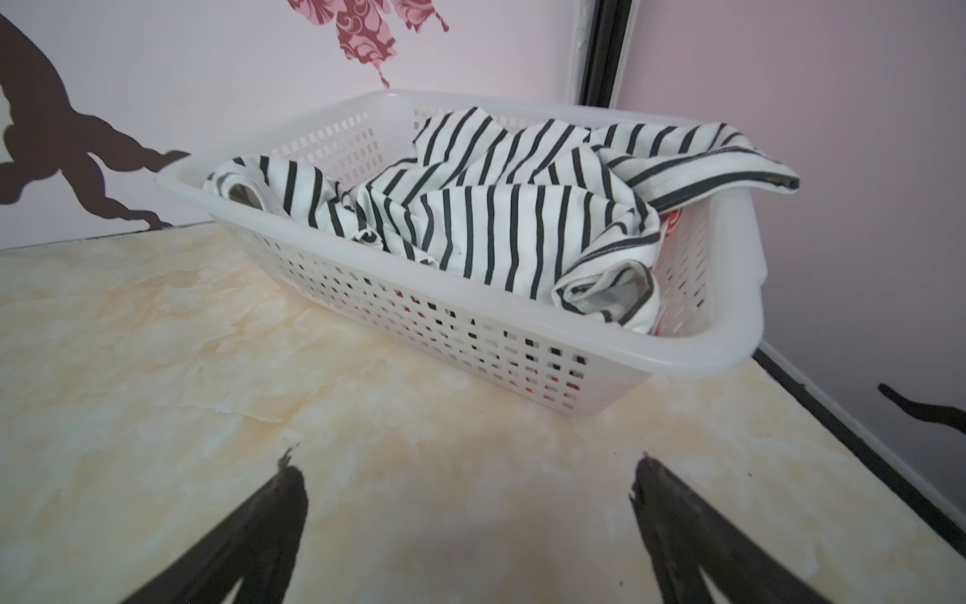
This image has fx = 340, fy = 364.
what move, relative to the hand itself, reaches the striped cloth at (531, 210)
Measure in centimeters. Use signs: + is right and up and forward.
4.5, 2.6, 17.2
